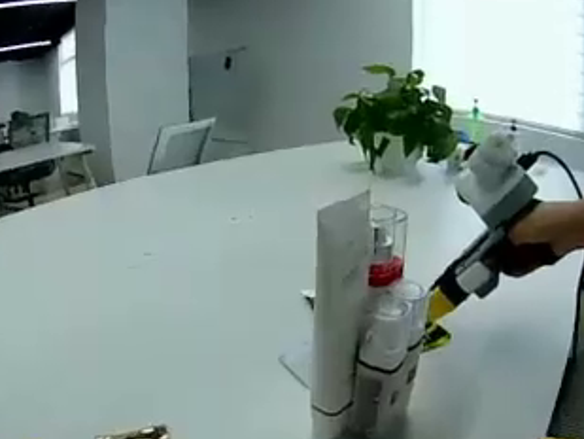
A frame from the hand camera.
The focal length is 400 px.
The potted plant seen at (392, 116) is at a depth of 106.2 centimetres.
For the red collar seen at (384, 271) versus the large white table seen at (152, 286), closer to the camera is the red collar.
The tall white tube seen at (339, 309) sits 23.2 centimetres from the camera.
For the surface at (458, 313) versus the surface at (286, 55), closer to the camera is the surface at (458, 313).
